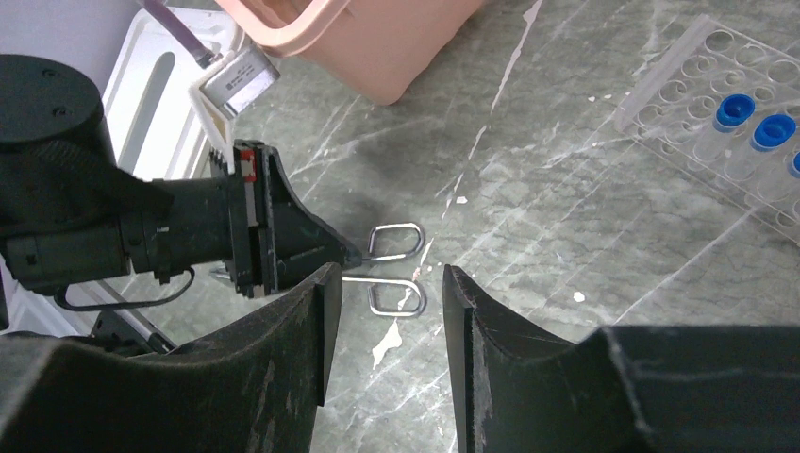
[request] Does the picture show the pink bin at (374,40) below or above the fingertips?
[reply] above
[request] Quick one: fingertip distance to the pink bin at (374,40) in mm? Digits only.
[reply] 195
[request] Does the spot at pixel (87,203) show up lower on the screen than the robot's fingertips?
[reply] no
